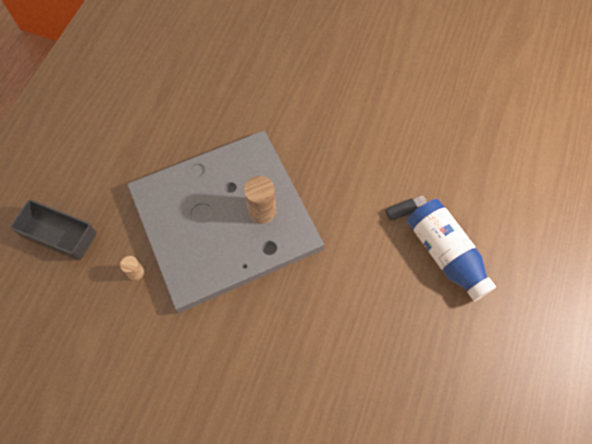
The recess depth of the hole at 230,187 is 0.9 centimeters.
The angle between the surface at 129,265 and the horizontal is 1 degree.
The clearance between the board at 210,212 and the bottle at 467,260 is 10.8 centimeters.
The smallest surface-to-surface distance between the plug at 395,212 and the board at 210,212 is 9.4 centimeters.
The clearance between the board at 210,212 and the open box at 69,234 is 5.8 centimeters.
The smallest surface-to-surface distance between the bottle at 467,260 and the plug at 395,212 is 0.9 centimeters.
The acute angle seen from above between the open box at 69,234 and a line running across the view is 22 degrees.
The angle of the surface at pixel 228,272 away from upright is 90 degrees.
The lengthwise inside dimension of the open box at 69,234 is 8.6 centimeters.
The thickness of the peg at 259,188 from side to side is 3.5 centimeters.
